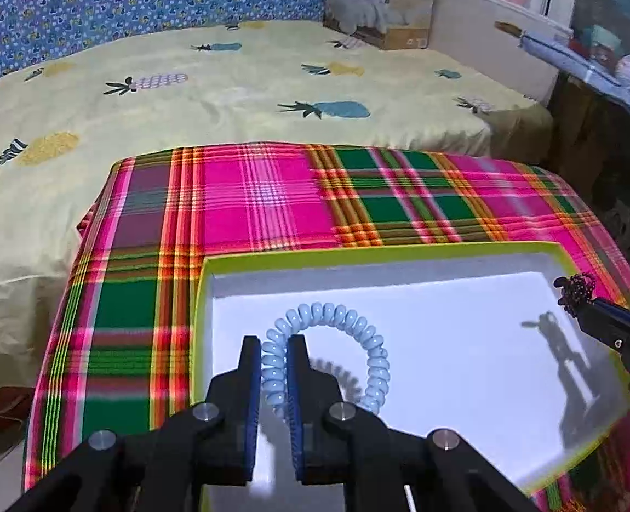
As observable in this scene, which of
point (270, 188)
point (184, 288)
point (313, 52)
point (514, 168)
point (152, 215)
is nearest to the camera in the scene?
point (184, 288)

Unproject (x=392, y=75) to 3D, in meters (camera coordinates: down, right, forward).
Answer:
(-0.514, 0.236, 0.853)

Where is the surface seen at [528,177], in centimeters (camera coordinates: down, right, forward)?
(-10.1, 28.4, 36.9)

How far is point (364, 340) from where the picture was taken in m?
0.139

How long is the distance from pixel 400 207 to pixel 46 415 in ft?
0.957

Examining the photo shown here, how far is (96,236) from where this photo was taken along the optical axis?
20.6 centimetres

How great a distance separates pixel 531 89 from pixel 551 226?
1.066 metres

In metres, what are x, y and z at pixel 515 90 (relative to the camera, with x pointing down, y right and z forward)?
(-0.637, 0.808, 1.035)

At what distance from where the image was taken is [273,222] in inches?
9.59

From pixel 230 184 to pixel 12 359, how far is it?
343mm

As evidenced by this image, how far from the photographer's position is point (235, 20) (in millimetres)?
1073

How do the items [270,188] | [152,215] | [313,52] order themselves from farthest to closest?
[313,52] > [270,188] > [152,215]

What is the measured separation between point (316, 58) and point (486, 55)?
76.2 centimetres

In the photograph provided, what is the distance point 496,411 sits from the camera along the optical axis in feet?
0.534

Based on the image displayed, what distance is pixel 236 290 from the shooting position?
18.8 cm

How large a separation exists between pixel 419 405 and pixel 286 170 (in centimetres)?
21.5

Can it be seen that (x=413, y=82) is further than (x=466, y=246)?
Yes

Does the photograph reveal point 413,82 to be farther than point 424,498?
Yes

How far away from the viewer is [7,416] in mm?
396

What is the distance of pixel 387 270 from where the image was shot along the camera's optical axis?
0.206 m

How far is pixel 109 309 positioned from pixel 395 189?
249 millimetres

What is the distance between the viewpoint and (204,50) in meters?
0.844

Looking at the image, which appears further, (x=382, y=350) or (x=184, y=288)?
(x=184, y=288)
